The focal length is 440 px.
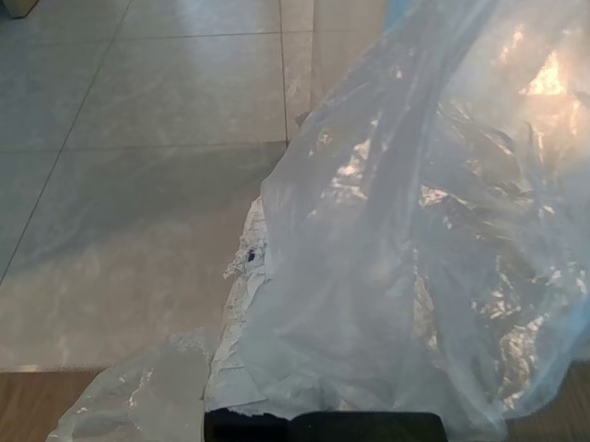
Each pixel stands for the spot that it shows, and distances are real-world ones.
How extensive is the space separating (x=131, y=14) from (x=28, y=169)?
2.956 ft

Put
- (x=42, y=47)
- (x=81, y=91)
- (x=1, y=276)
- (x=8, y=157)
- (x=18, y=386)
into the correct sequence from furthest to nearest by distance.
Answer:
(x=42, y=47) > (x=81, y=91) > (x=8, y=157) > (x=1, y=276) > (x=18, y=386)

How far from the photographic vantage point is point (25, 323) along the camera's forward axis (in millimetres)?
814

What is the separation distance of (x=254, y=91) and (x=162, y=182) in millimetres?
445

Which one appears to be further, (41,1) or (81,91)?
(41,1)

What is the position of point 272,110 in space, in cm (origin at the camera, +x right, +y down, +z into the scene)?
(-6.8, -31.8, 127.9)

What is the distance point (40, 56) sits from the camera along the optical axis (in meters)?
1.49

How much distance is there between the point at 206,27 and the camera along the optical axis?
1.62 metres

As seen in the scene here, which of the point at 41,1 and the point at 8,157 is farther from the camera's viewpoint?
the point at 41,1

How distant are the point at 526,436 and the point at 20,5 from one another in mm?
2088

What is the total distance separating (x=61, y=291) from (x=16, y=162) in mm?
475

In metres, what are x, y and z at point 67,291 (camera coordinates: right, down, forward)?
(-0.461, 0.142, 0.863)

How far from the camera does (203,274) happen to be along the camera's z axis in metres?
0.90

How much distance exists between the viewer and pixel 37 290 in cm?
86.4

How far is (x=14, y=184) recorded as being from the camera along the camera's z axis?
41.94 inches

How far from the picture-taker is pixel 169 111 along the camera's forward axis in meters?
1.27

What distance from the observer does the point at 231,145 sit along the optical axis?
1.17m

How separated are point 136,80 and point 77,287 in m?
0.78

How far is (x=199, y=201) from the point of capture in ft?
3.40

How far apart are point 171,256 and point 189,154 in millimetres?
332

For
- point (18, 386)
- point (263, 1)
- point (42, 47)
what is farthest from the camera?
point (263, 1)

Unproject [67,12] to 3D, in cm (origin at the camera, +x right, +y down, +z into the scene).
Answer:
(-91.6, -84.3, 172.3)

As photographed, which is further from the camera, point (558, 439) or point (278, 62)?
point (278, 62)
